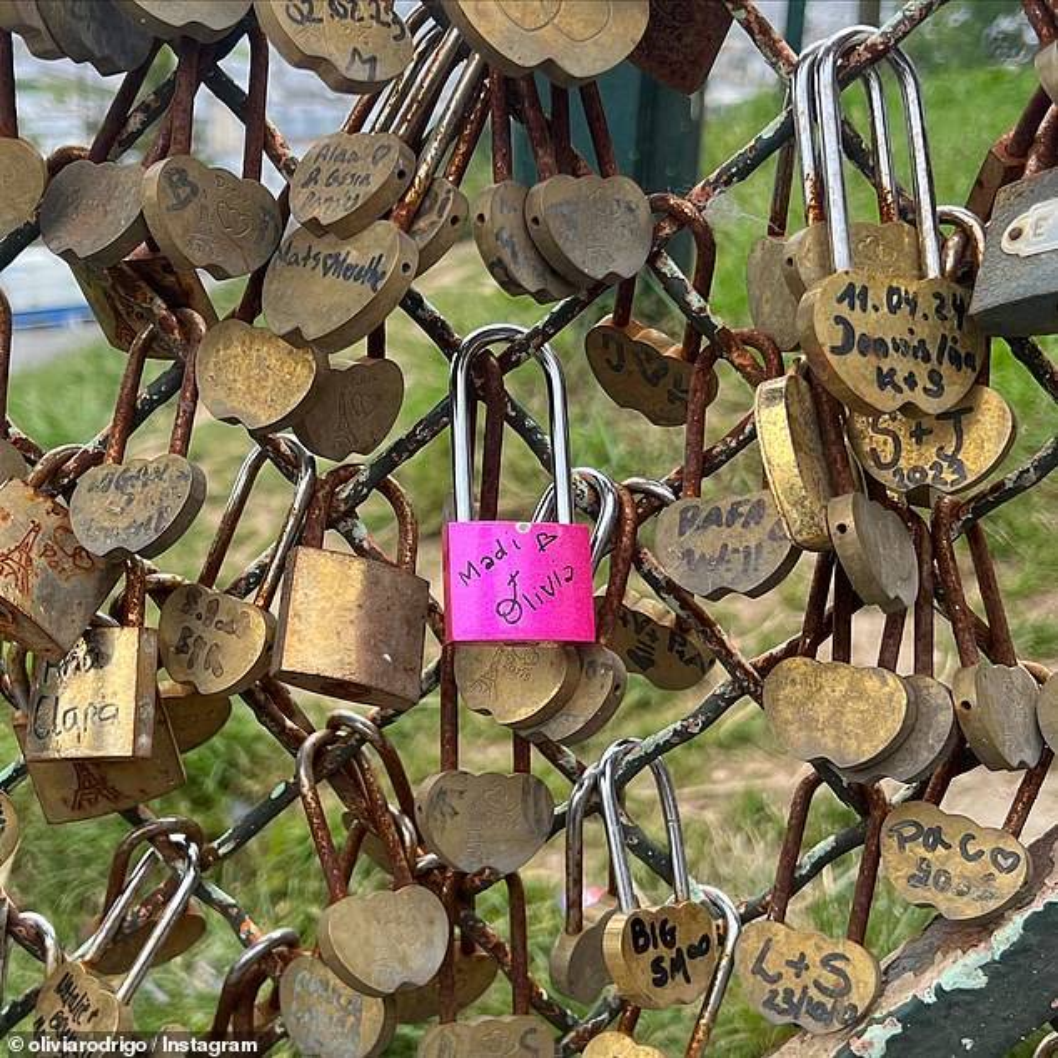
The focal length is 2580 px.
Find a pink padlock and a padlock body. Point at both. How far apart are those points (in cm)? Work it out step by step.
Pink padlock: pixel (514, 554), depth ≈ 62.7 cm
Padlock body: pixel (104, 780), depth ≈ 69.6 cm
Gap in the image plane ≈ 12.7 cm
Depth gap = 69.6 − 62.7 = 6.9 cm
Straight-line distance = √(gap in the image plane² + depth gap²) = √(12.7² + 6.9²) = 14.5 cm
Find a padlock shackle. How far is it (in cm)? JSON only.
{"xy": [915, 151], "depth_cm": 63.4}
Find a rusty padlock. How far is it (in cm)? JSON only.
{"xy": [352, 611], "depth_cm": 64.5}
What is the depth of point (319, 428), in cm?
65.6
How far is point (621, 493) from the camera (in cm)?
69.9
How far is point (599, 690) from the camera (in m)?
0.639
